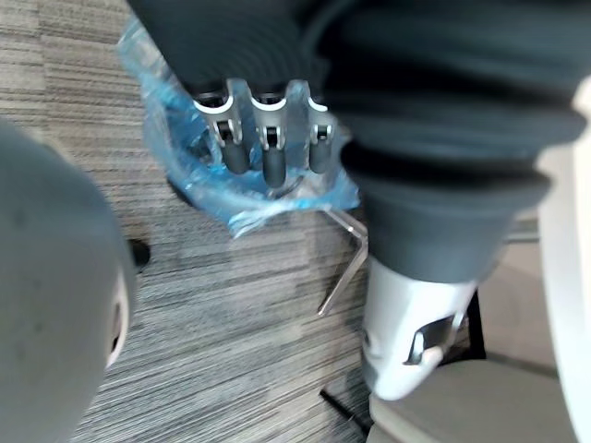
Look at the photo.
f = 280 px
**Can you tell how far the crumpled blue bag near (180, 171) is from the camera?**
Approximately 0.300 metres.

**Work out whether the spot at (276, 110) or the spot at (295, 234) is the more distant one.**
The spot at (295, 234).

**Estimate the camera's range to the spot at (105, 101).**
Approximately 0.507 metres.

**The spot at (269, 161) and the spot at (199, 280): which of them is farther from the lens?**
The spot at (199, 280).

